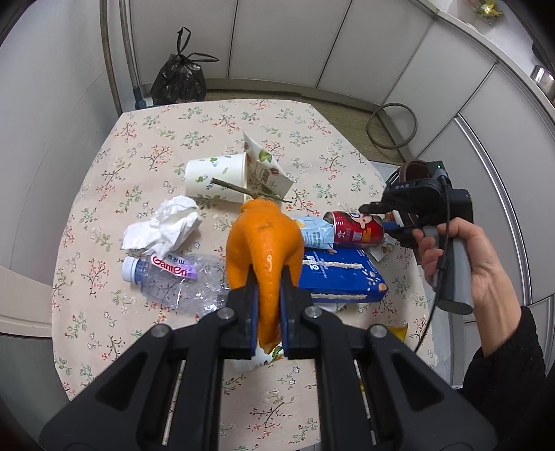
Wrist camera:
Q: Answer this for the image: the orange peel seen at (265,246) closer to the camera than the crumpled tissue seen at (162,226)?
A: Yes.
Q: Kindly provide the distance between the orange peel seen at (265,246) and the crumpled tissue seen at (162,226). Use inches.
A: 6.6 inches.
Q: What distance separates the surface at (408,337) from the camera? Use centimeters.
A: 25.7 centimeters.
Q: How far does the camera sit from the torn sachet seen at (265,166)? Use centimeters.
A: 27.0 centimeters.
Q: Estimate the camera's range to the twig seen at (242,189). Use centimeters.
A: 25.3 centimeters.
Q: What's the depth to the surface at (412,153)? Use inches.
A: 29.8 inches.
